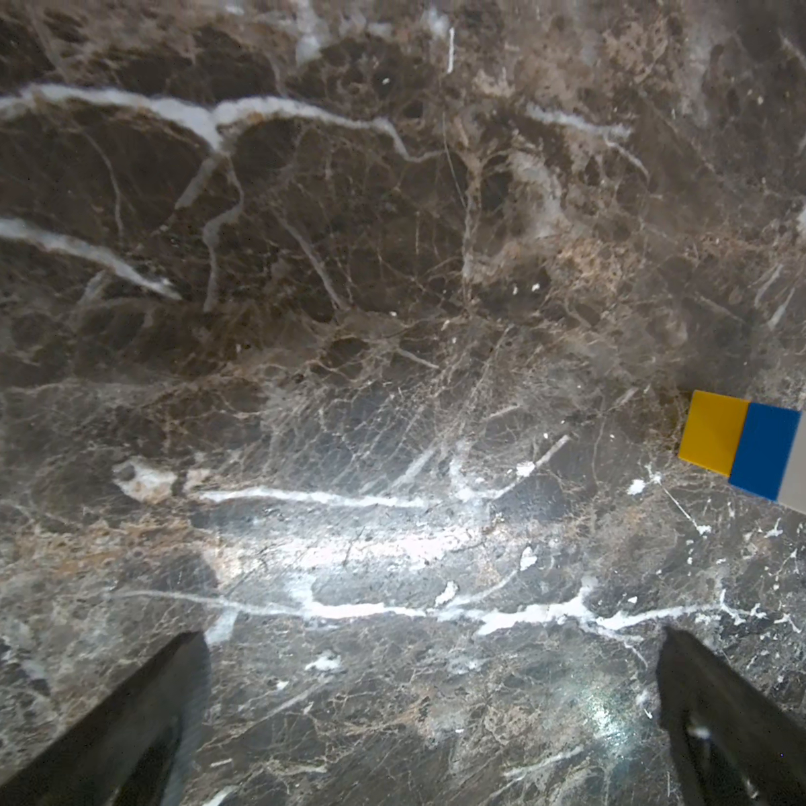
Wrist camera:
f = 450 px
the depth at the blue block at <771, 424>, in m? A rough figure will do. 0.17 metres
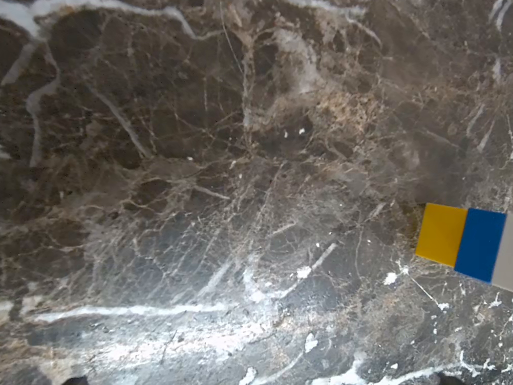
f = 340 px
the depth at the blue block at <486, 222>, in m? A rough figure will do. 0.17 metres
